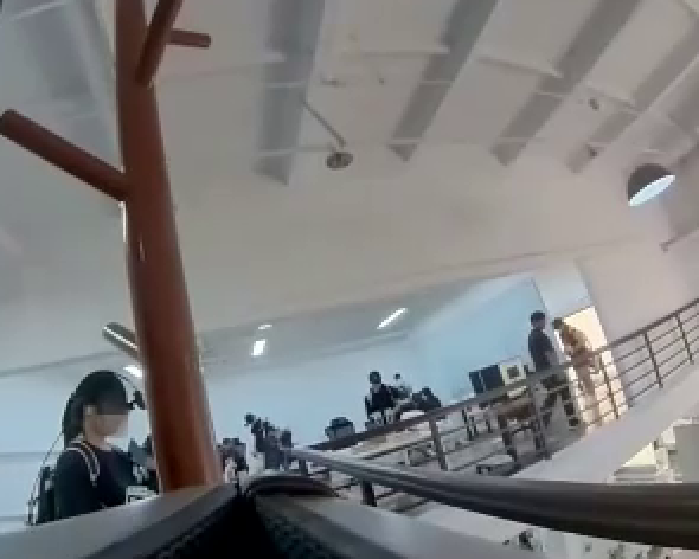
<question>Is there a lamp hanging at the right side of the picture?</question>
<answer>Yes, a dark dome-shaped one.</answer>
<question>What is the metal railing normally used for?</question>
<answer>It keeps people from falling over an edge and gives them something to hold on to.</answer>
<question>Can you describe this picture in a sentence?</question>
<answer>It's a tilted view of a bright indoor space with a white beamed ceiling, a reddish-brown post with pegs up close, and several people near a metal railing in the background.</answer>
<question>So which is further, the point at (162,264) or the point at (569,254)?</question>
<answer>Probably the point at (569,254).</answer>
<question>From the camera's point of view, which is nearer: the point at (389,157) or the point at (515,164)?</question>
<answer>The point at (389,157) is closer to the camera.</answer>
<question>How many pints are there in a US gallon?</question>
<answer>There are eight pints in a US gallon.</answer>
